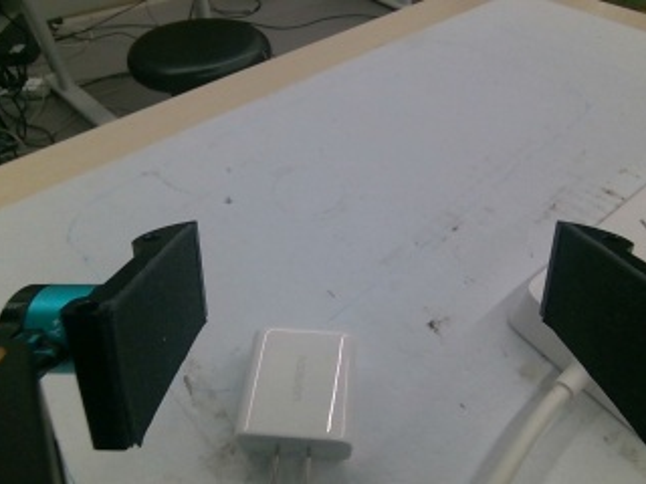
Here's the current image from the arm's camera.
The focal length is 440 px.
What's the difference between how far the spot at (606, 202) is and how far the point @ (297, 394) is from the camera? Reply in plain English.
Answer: With the point @ (297, 394) set to zero depth, the spot at (606, 202) sits at 117mm.
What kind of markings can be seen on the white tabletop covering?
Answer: Dark smudges and faint lines
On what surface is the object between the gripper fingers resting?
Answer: A white-covered table
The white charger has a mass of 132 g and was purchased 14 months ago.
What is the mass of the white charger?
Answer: The mass of the white charger is 132 g.
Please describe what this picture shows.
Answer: A white charger with metal prongs lies on a marked white surface between two black gripper fingers, with a white corded device to the right and a round black stool in the background.
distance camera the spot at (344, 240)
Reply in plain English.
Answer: The distance from the camera to the spot at (344, 240) comes out to 272mm.
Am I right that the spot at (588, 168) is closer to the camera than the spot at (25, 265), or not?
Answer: No
